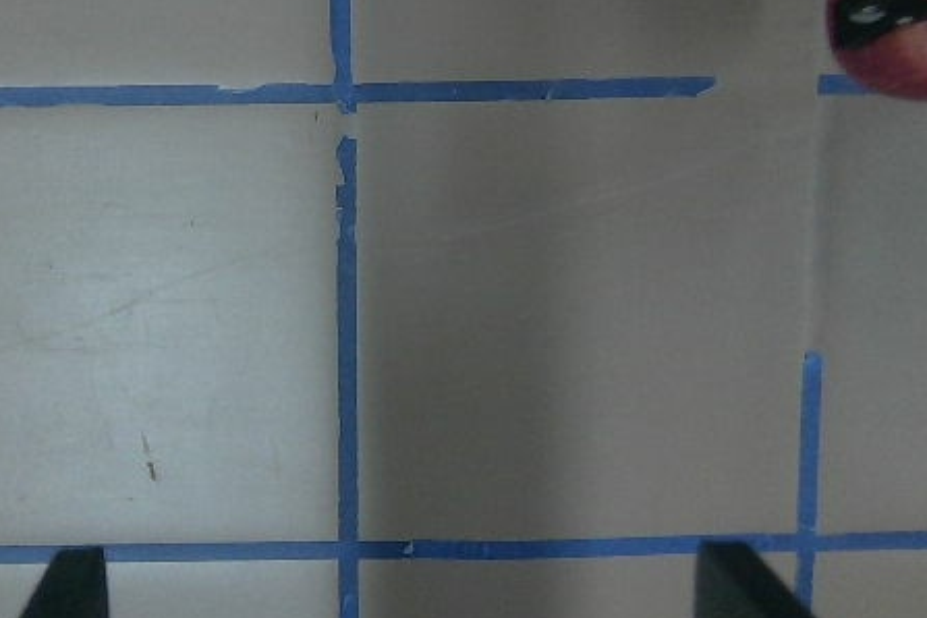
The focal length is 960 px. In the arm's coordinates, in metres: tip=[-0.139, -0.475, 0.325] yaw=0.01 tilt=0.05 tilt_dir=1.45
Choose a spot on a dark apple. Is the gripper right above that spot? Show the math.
Dark apple: pixel (925, 61)
Going straight down, the gripper lands at: (346, 293)
Gap right in the picture ≈ 0.232 m
Gap up in the picture ≈ 0.103 m
Picture right, in the arm's axes = (cos(yaw), sin(yaw)) = (cos(0.01), sin(0.01)) = (1.000, 0.010)
Picture up, in the arm's axes = (-sin(yaw), cos(yaw)) = (-0.010, 1.000)
Move = gap right × picture right + gap up × picture up = 0.232 × (1.000, 0.010) + 0.103 × (-0.010, 1.000) = (0.231, 0.105) m
Goal = tip + move = (-0.139, -0.475) + (0.231, 0.105) = (0.092, -0.370) m
Distance to move = √(0.231² + 0.105²) = 0.254 m
Lined up (within 0.02 m)? 0.254 ≥ 0.02, so no
